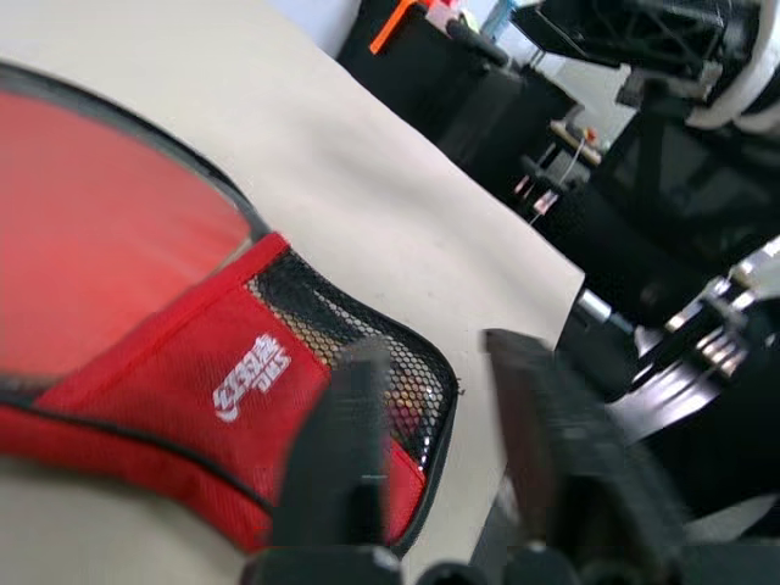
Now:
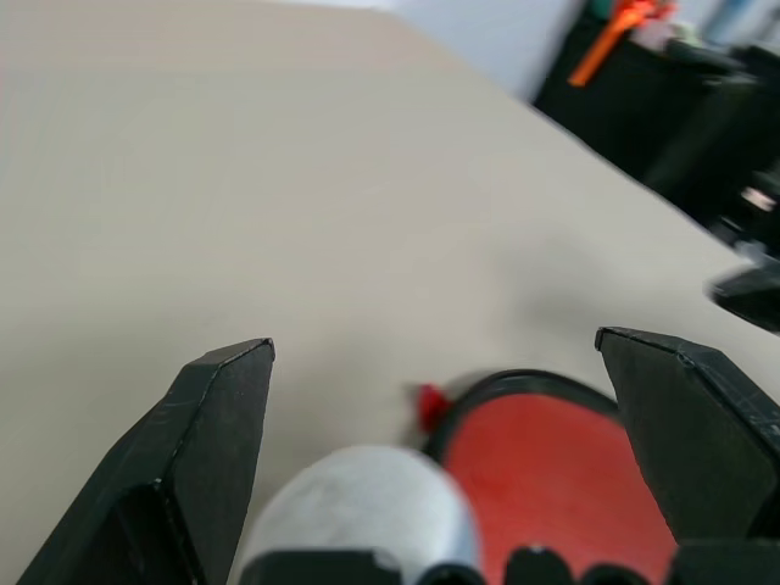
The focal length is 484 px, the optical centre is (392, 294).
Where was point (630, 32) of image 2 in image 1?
[421, 7]
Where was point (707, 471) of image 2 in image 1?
on the gripper
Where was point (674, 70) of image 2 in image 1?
[457, 49]
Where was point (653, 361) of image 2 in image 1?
on the gripper
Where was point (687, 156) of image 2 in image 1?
[466, 132]
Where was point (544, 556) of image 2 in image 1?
on the gripper
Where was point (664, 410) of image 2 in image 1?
on the gripper
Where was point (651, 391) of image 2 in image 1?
on the gripper
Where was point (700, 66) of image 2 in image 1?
[477, 50]
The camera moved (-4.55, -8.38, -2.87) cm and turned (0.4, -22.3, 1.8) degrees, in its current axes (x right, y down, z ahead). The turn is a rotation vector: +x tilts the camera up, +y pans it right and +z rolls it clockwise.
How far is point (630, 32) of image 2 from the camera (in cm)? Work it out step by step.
Same point in image 1: (421, 7)
Lens distortion: small
Without the rotation = (421, 7) rotated by (-0.4, 22.3, -1.8) degrees = (614, -22)
Disparity in y = -22 - 32 = -54 px
Pixels from centre = -22 - 294 = -316 px
Depth = (focal length × move down - pixels from centre × move ahead) / disparity = (484 × (-8.38) - (-316) × (-2.87)) / (-54) = (-4055.92 - 906.92) / (-54) = -4962.84 / (-54) = 91.9 cm
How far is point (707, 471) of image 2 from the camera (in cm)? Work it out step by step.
Same point in image 1: it moves with the camera, so can't triangulate
Depth ≈ 7.1 cm
